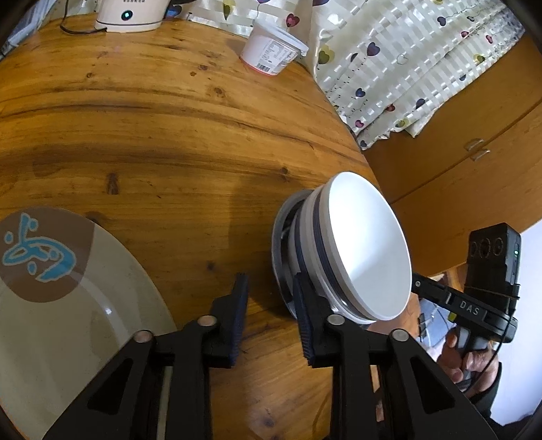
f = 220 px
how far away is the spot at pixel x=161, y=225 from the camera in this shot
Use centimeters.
Approximately 13.7 centimeters.
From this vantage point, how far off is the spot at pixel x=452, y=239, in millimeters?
693 millimeters or so.
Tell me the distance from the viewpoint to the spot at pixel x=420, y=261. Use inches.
Somewhere near 32.6 inches.
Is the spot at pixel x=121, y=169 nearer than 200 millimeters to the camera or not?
yes
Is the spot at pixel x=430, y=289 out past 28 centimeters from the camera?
no
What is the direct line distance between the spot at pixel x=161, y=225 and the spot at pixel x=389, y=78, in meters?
Best guess: 0.970 meters.
